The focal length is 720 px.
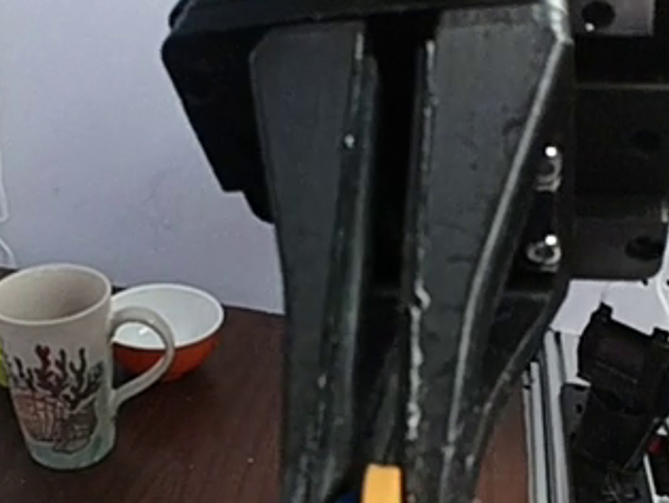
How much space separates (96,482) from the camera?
1.661 ft

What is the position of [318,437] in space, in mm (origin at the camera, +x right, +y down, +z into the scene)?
(-2, 23, 88)

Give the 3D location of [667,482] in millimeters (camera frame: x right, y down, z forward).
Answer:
(286, 195, 547)

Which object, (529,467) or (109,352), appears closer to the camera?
(109,352)

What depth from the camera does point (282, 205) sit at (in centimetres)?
10.2

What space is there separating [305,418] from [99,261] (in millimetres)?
833

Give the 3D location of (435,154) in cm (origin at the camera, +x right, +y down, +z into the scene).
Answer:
(1.4, -1.3, 9.7)

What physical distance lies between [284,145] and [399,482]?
52 millimetres

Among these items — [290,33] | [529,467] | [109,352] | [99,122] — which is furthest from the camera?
[99,122]

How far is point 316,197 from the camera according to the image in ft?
0.331

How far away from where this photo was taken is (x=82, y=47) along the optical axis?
0.769m

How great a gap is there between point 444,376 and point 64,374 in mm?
445

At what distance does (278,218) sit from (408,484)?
0.136ft

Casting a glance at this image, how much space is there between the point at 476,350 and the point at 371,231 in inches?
0.97

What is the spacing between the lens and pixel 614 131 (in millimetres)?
126

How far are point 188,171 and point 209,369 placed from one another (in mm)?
247

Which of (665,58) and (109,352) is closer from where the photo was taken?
(665,58)

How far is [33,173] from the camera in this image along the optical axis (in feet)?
2.777

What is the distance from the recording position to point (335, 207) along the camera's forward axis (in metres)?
0.099

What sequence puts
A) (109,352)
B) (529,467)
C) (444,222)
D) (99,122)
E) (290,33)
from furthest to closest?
(99,122), (529,467), (109,352), (290,33), (444,222)

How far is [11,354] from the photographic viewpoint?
467 mm

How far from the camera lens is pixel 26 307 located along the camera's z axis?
50.7 cm

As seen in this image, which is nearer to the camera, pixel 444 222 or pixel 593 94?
pixel 444 222
